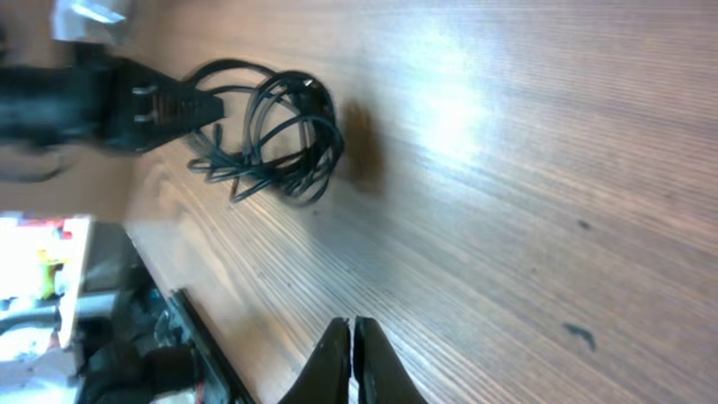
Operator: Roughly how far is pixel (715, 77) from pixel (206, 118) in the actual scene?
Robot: 31.7 cm
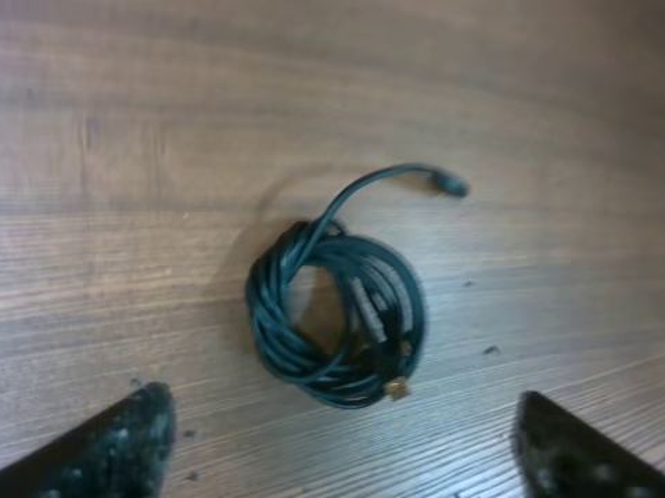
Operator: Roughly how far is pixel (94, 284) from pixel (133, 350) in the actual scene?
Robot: 4.1 cm
